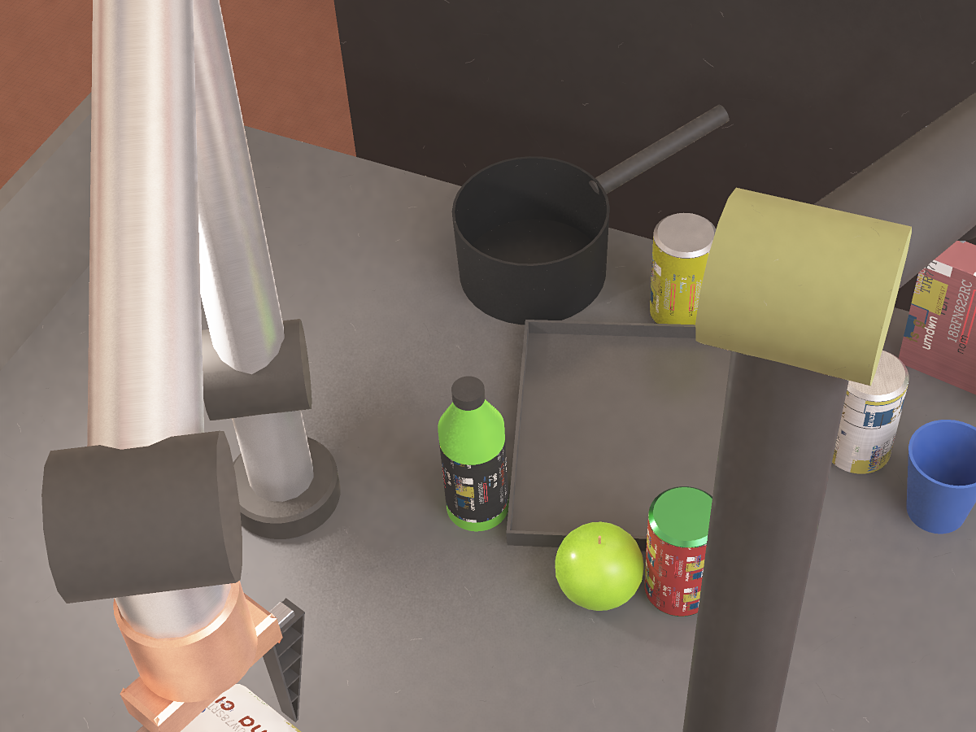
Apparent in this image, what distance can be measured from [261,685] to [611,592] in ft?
1.084

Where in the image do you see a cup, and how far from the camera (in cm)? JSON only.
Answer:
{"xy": [945, 464], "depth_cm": 151.4}

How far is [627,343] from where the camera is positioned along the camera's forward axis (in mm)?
1676

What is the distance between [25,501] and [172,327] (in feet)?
2.564

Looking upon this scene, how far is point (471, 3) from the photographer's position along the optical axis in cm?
210.1

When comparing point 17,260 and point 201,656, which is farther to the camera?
point 17,260

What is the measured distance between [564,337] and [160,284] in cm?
84.9

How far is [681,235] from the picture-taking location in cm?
161.1

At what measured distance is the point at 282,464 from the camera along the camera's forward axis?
1480 mm

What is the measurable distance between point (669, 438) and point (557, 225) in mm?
330

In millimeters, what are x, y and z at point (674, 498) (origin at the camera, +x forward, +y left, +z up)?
(1396, -167, -118)

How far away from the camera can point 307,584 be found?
149.9cm

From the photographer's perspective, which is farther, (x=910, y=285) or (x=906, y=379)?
(x=910, y=285)

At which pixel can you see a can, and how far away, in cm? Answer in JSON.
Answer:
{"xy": [871, 418], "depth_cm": 148.3}

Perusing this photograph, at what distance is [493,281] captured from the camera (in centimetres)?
166.5

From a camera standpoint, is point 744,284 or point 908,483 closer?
point 744,284

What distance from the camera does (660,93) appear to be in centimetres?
207.3

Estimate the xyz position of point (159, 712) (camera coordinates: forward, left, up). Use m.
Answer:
(0.914, 0.192, -0.203)

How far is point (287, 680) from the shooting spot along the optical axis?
40.43 inches
